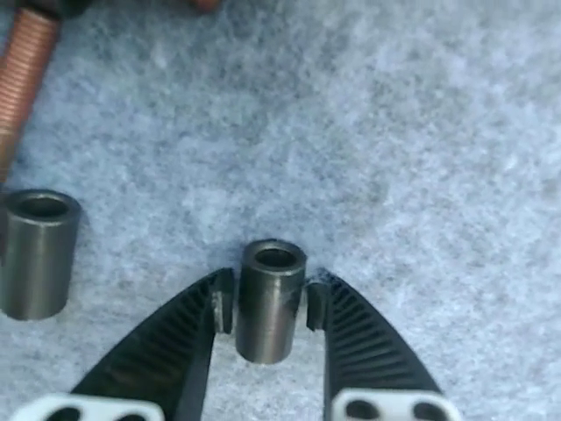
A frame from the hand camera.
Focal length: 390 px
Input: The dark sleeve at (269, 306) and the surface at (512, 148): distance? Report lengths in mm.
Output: Approximately 74 mm.
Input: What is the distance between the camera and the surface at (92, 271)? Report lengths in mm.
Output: Approximately 122 mm.
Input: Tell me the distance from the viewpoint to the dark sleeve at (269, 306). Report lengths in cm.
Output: Approximately 10.3 cm.
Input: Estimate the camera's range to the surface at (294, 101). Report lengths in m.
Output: Approximately 0.098 m.
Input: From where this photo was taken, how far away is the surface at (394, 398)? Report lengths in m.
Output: Approximately 0.075 m.
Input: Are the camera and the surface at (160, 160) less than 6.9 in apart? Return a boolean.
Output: True
